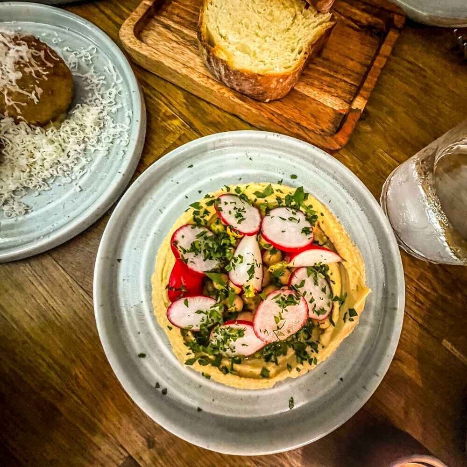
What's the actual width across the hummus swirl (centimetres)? about 14.5 cm
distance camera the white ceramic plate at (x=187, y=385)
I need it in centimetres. about 38.1 cm
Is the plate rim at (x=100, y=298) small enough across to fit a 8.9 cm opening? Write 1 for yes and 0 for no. 0
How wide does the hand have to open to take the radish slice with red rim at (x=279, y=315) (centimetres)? about 3.9 cm
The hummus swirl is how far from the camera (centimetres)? about 38.9 cm
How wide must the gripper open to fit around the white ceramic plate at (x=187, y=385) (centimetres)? about 21.7 cm
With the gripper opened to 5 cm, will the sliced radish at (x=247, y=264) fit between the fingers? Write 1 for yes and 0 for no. 1
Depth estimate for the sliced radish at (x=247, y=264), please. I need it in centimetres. about 37.5 cm
